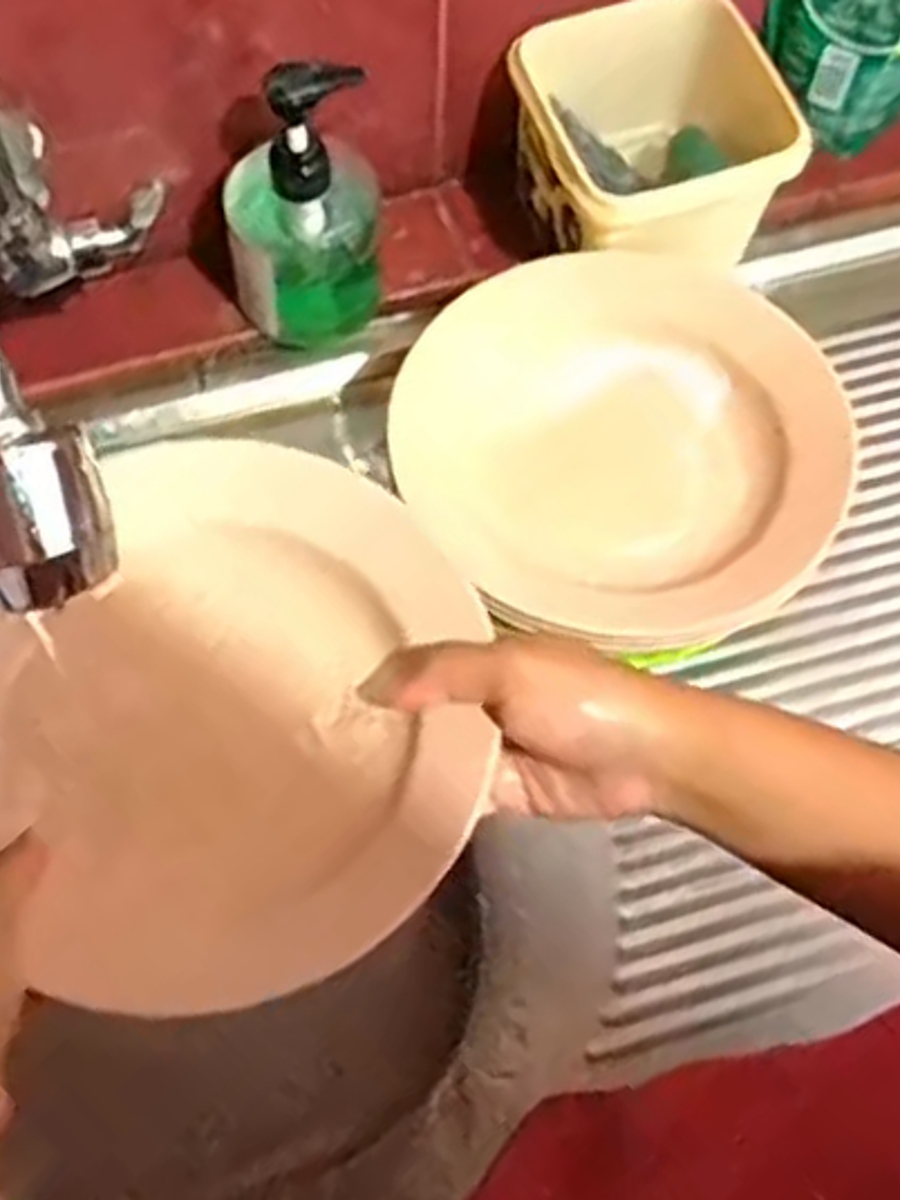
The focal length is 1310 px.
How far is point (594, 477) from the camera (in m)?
0.62
